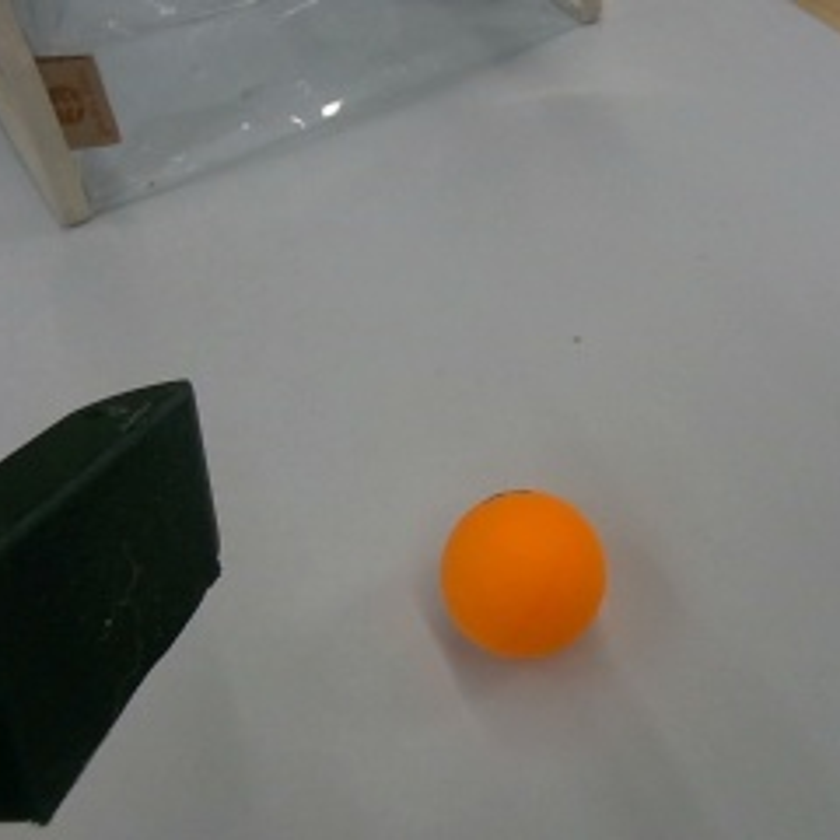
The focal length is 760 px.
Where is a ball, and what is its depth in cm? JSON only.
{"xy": [523, 572], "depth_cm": 17.1}
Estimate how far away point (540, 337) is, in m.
0.252
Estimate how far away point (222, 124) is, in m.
0.317
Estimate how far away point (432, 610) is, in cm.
20.1
